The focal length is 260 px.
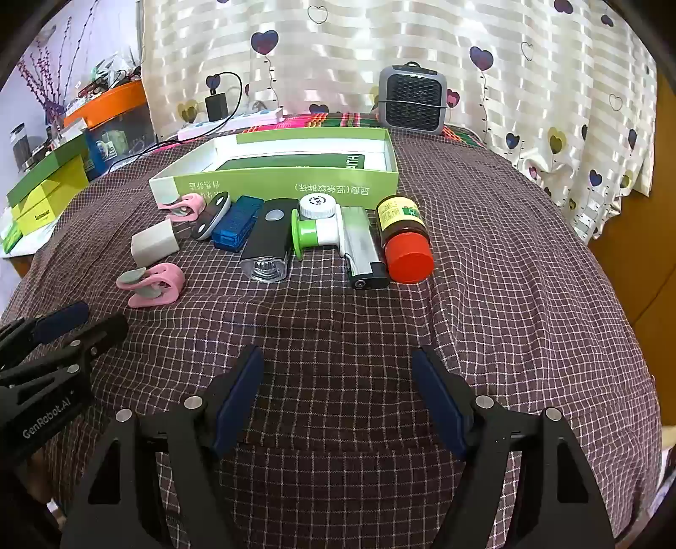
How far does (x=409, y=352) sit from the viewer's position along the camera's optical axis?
0.395 feet

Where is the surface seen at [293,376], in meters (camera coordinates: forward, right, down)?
(0.113, -0.020, 0.043)

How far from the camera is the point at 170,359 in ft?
0.375

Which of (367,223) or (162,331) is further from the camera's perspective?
(367,223)

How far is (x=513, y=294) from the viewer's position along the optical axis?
0.475ft

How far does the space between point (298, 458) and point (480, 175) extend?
1.137ft

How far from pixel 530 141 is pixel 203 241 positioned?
2.452ft

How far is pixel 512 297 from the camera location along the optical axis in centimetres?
14.4

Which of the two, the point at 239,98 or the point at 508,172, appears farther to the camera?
the point at 239,98

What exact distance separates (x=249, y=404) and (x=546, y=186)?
2.764 feet

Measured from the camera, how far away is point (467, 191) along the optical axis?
24.1 cm

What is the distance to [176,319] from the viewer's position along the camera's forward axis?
131mm

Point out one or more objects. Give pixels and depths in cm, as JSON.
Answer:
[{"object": "open green-and-white box", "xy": [275, 184], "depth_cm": 19.5}, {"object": "blue case", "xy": [235, 226], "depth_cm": 17.3}, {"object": "grey fan heater", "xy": [412, 101], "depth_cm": 34.1}, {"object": "black flashlight", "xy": [268, 245], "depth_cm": 14.7}, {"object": "checkered brown cloth", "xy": [507, 275], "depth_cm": 15.8}, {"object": "silver lighter", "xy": [363, 254], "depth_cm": 15.5}]

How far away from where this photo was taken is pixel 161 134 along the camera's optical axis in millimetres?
490

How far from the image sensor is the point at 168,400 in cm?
9.8

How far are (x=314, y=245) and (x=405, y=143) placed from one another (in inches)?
11.81

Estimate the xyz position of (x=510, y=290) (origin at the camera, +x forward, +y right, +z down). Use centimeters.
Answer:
(14.7, 11.7, 0.5)

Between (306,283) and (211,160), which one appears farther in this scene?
(211,160)
